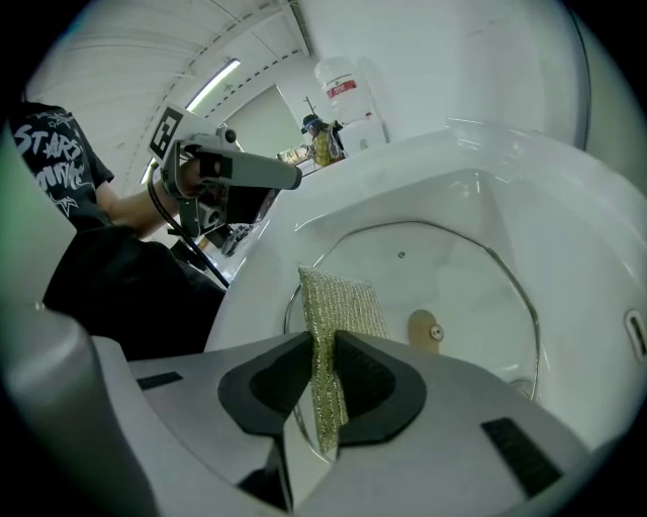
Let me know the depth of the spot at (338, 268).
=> 219 millimeters
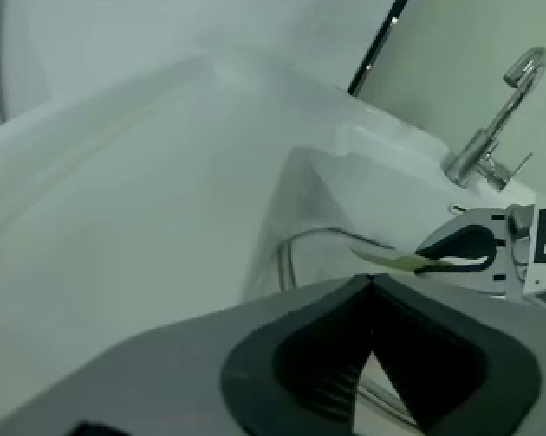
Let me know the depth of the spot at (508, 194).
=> 408 millimeters
